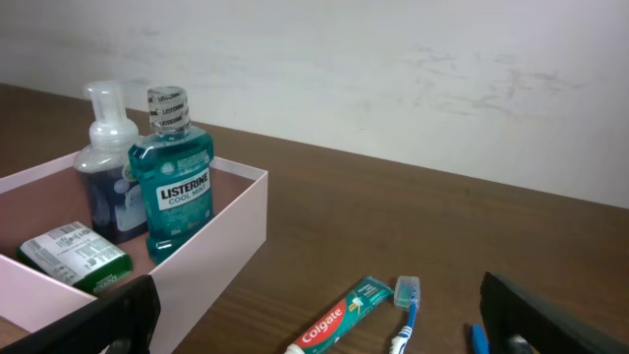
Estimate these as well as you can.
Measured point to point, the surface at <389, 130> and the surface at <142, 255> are 45.2cm apart.
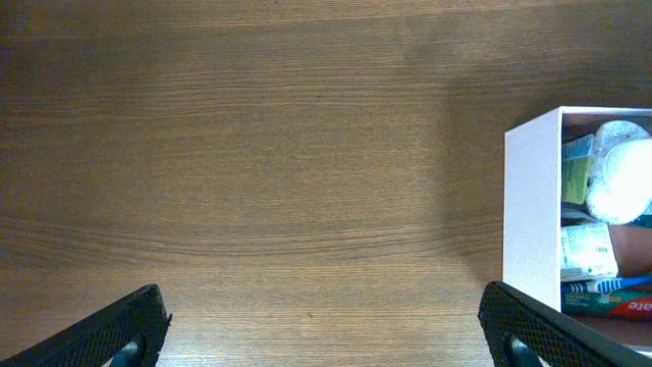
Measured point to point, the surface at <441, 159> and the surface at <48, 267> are 46.6cm apart.
